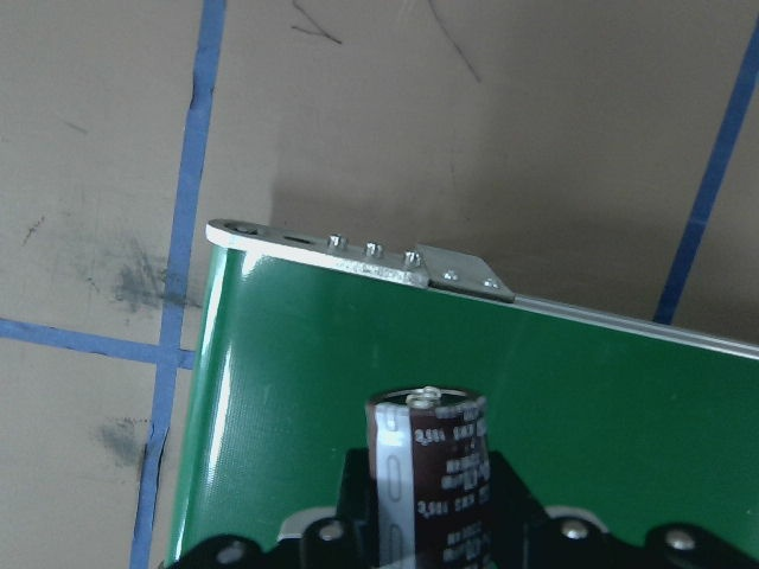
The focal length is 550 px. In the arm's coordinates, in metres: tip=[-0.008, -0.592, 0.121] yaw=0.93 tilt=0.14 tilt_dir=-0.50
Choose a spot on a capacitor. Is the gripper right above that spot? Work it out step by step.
Capacitor: at (425, 432)
Going straight down, the gripper lands at: (402, 341)
Error right in the picture ≈ -0.003 m
Error up in the picture ≈ 0.034 m, after correcting for the viewing angle (in raw pixels, the point is below the landing spot)
Picture right, in the arm's axes = (cos(yaw), sin(yaw)) = (cos(0.93), sin(0.93)) = (0.598, 0.802)
Picture up, in the arm's axes = (-sin(yaw), cos(yaw)) = (-0.802, 0.598)
Move = error right * picture right + error up * picture up = -0.003 * (0.598, 0.802) + 0.034 * (-0.802, 0.598) = (-0.029, 0.018) m
Target = tip + move = (-0.008, -0.592) + (-0.029, 0.018) = (-0.037, -0.574) m
Length of the move = sqrt((-0.029)^2 + 0.018^2) = 0.034 m
Lined up (within 0.02 m)? 0.034 >= 0.02, so no
